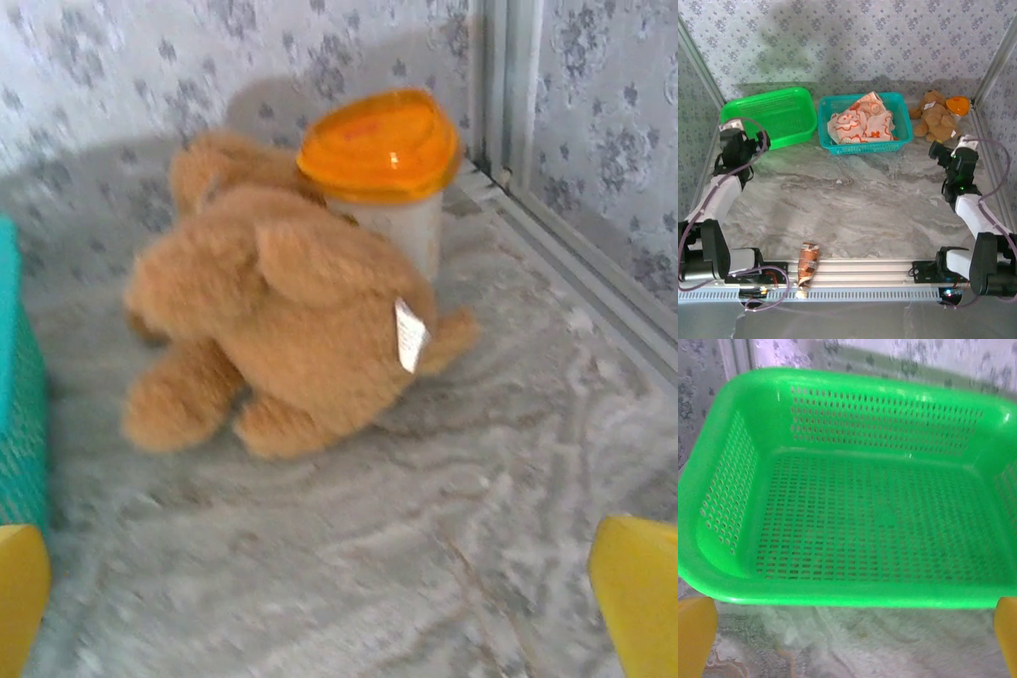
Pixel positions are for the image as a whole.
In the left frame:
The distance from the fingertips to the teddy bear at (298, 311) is 0.17 metres.
